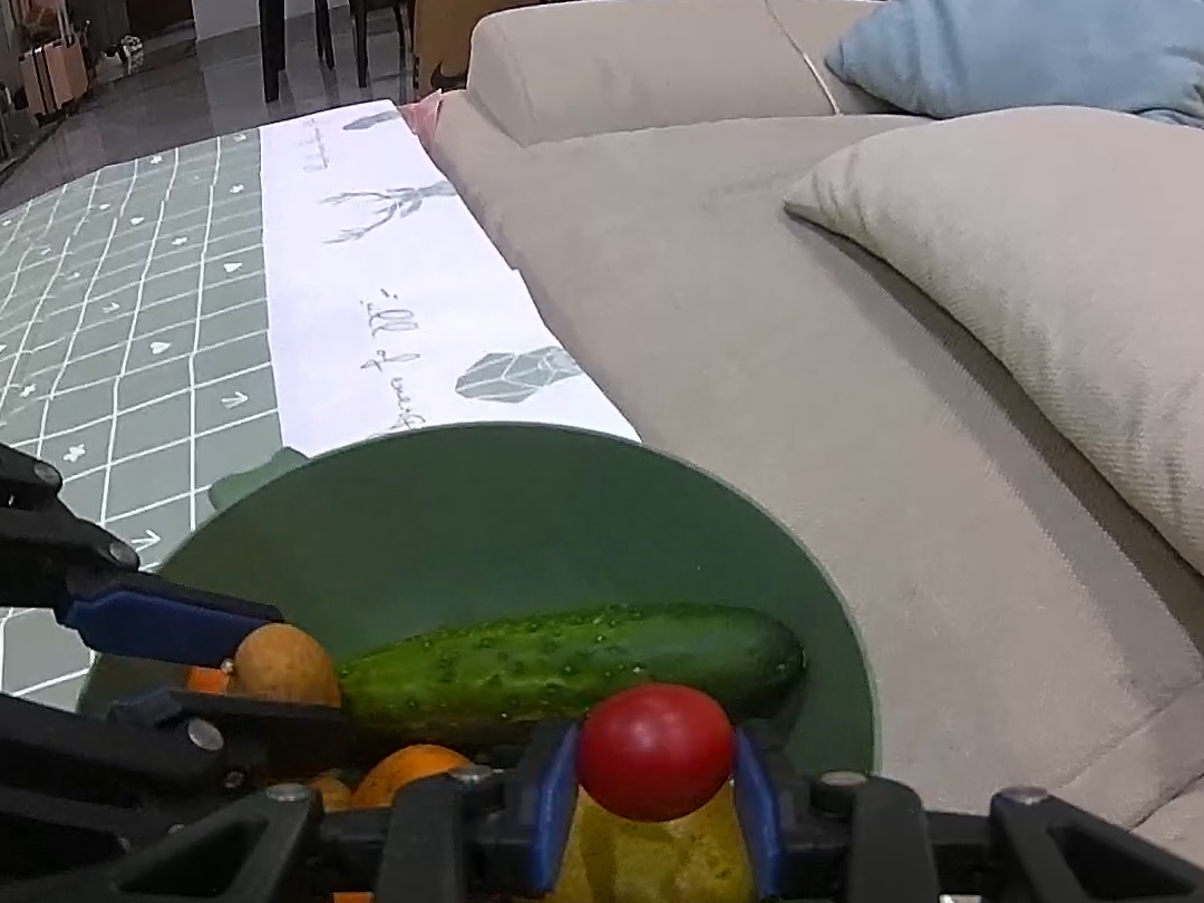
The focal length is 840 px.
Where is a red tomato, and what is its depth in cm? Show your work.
Location: (656, 753)
Edges: (654, 685), (654, 821)
Apparent size = 821 - 685 = 136 px
Actual size ≈ 2.3 cm
Depth = focal length * actual size / apparent size = 840 * 2.3 / 136 = 14.2 cm
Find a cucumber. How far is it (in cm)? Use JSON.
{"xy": [476, 687], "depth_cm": 22.0}
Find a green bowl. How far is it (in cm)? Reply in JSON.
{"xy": [382, 541], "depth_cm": 25.5}
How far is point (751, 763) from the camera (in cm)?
12.3
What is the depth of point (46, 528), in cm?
13.3
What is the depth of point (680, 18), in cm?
81.6
